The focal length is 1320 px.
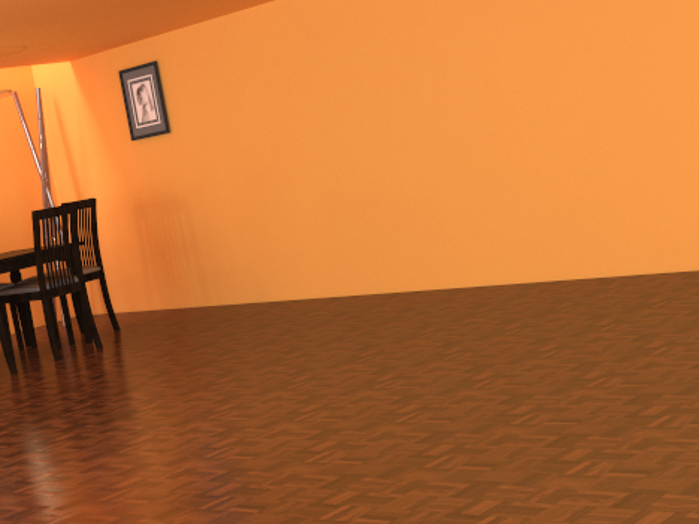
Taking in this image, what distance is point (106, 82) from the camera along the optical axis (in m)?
8.45

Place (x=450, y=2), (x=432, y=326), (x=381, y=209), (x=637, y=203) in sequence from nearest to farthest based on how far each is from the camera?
(x=432, y=326)
(x=637, y=203)
(x=450, y=2)
(x=381, y=209)

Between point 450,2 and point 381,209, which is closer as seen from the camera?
point 450,2

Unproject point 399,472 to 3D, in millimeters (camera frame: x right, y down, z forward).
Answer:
(126, 547, 3522)

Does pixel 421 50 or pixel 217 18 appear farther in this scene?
pixel 217 18

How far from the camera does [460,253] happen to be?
6961 millimetres

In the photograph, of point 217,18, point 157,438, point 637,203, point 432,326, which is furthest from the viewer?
point 217,18

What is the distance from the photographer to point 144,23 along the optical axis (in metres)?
7.26

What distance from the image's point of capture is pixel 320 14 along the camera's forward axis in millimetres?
7238

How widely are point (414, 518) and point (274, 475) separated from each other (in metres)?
0.71

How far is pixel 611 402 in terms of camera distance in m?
3.91

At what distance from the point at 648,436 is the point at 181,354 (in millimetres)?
3262

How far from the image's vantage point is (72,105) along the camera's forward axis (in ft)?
28.6

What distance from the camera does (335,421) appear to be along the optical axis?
4.27 metres

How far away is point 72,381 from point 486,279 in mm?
2184

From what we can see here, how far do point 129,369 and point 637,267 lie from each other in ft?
7.92

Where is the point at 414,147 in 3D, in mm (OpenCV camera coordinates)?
(338, -606, 7017)

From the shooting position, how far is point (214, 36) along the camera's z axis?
777 centimetres

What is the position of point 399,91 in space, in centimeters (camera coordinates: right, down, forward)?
(26, -90, 701)

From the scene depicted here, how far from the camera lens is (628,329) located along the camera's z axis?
5.01m

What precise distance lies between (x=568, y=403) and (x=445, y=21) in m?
3.21

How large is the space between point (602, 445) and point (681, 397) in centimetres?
47
